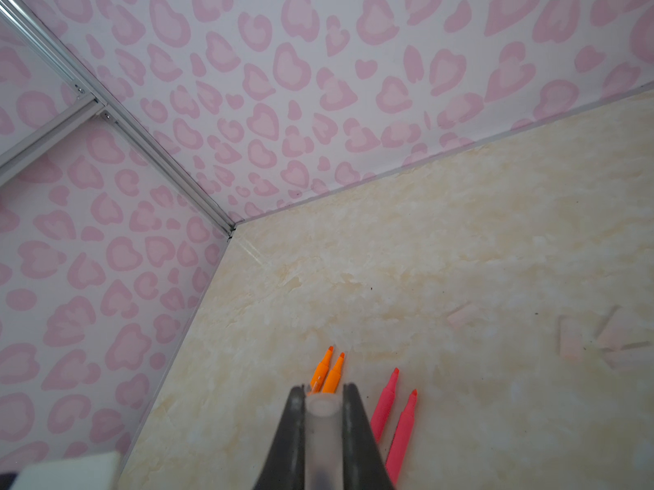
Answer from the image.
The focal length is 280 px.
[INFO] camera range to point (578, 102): 46 cm
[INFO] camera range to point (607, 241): 31 cm
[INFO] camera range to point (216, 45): 49 cm
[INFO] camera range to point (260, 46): 48 cm
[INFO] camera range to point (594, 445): 23 cm
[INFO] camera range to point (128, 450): 49 cm
